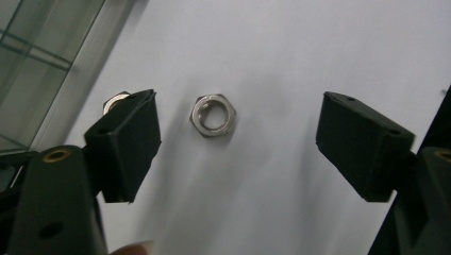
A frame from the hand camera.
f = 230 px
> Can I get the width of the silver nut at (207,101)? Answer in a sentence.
The silver nut at (207,101) is roughly 0.023 meters across.
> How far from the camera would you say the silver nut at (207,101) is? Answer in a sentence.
In this image, the depth of the silver nut at (207,101) is roughly 0.113 meters.
